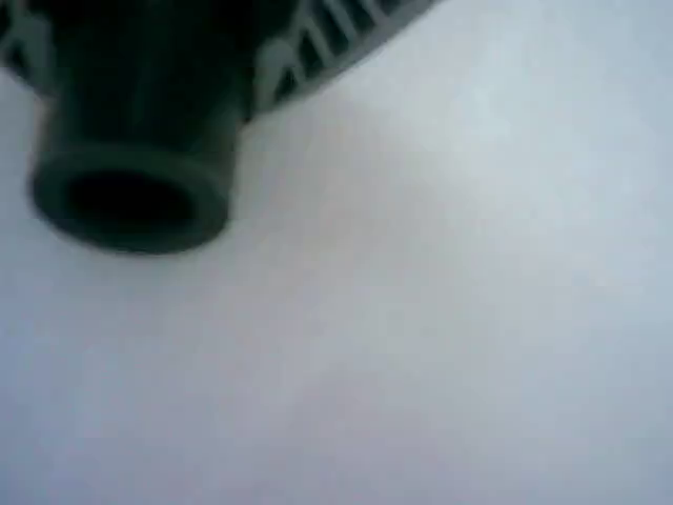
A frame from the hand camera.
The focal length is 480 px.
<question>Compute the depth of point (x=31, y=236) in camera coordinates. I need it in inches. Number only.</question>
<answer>5.6</answer>
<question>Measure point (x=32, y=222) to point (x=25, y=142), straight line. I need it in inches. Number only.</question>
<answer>0.9</answer>
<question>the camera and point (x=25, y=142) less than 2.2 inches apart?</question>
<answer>no</answer>
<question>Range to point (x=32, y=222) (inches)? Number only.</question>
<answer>5.5</answer>
